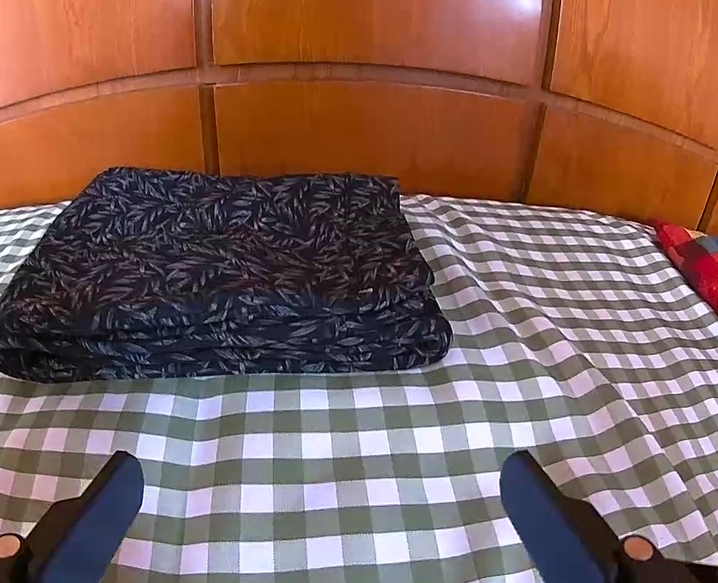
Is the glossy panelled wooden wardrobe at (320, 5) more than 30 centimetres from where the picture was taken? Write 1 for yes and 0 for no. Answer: 1
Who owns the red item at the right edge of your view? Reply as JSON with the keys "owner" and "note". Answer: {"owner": null, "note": "I can't tell who owns it from the photo."}
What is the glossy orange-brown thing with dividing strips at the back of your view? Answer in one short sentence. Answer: It is a panelled wooden surface, such as a headboard or cupboard front.
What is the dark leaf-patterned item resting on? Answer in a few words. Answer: A green and white checked cloth.
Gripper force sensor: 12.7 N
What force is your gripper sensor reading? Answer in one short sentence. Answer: My gripper force sensor reads 12.7 N.
